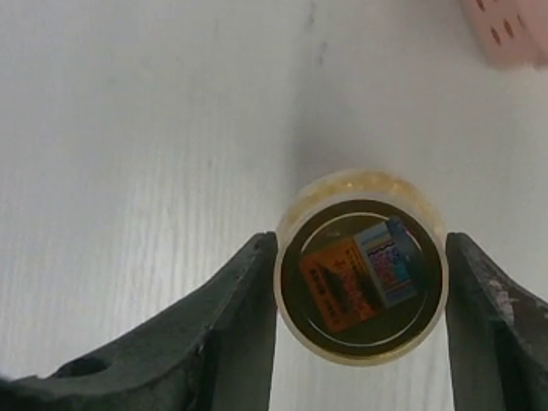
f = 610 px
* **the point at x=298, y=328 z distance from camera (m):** 0.09
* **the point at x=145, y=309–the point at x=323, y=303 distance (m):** 0.17
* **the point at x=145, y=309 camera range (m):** 0.26
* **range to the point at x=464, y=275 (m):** 0.11
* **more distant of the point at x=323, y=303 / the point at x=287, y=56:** point at x=287, y=56
